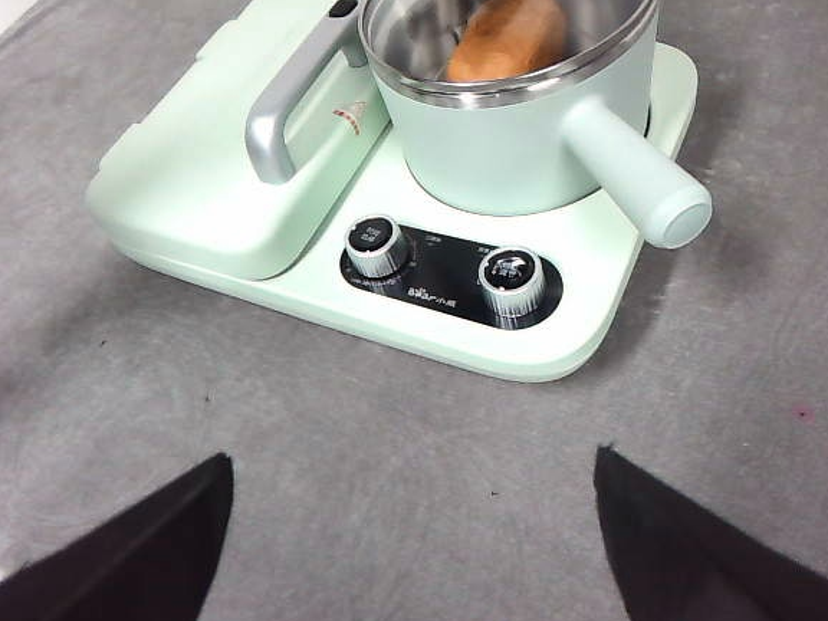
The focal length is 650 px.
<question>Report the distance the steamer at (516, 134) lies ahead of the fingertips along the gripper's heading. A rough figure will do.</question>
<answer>~23 cm</answer>
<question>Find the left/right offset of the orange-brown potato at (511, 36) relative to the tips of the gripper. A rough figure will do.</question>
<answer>5 cm to the right</answer>
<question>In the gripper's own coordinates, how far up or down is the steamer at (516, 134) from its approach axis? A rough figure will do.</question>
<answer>4 cm up</answer>
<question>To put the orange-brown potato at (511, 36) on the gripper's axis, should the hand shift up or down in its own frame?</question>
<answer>up</answer>
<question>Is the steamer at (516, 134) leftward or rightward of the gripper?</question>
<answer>right</answer>
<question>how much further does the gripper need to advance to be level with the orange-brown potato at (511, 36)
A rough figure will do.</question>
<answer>~26 cm</answer>
